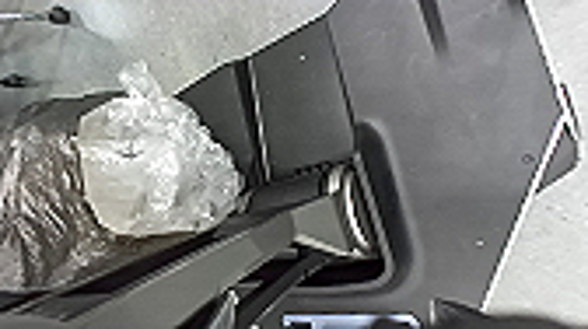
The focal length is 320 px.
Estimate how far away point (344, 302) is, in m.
0.441
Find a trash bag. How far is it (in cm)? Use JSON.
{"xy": [162, 176], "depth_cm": 35.4}
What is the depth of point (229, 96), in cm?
58.1
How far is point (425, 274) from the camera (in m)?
0.402
